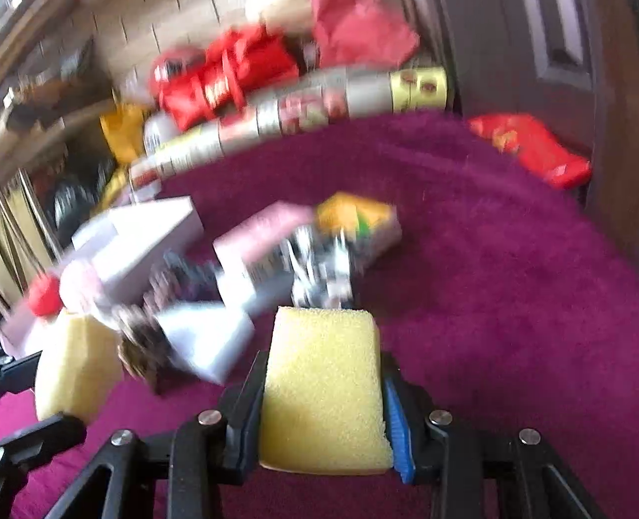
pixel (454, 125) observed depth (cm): 48.1
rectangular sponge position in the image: (323, 391)
